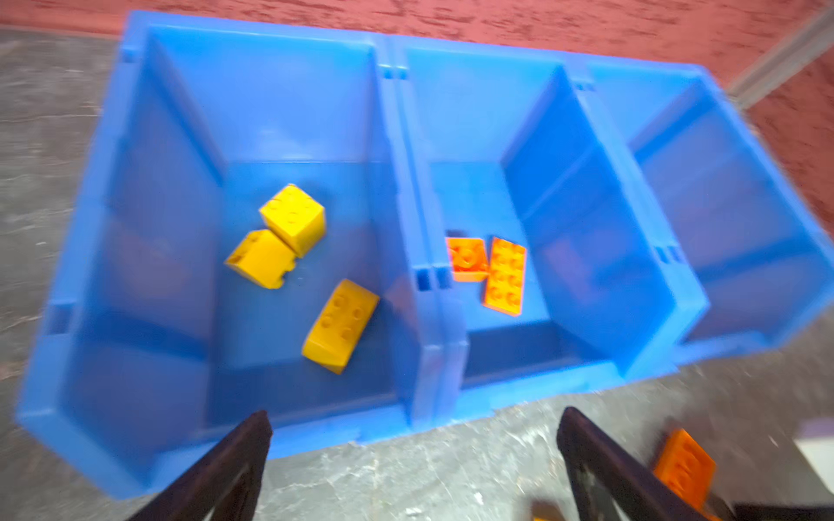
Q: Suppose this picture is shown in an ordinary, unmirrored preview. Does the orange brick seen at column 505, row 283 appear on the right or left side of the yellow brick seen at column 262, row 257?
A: Right.
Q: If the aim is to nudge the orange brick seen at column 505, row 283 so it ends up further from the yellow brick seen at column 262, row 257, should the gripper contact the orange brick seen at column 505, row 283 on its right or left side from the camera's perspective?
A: Left.
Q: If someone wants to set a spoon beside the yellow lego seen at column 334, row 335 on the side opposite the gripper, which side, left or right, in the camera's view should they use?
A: Left.
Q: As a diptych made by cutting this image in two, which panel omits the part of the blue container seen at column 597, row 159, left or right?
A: Left.
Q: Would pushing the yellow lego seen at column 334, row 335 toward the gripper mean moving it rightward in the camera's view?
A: Yes.
